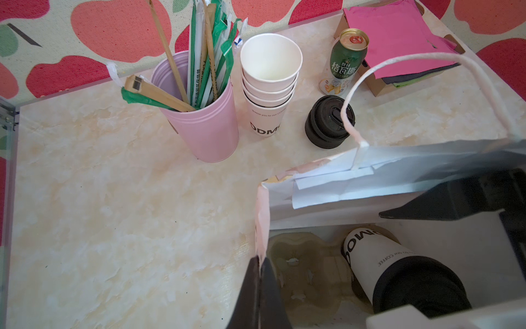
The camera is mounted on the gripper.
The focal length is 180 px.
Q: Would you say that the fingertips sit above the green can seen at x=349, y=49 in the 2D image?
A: Nope
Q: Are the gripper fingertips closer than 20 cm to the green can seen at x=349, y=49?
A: Nope
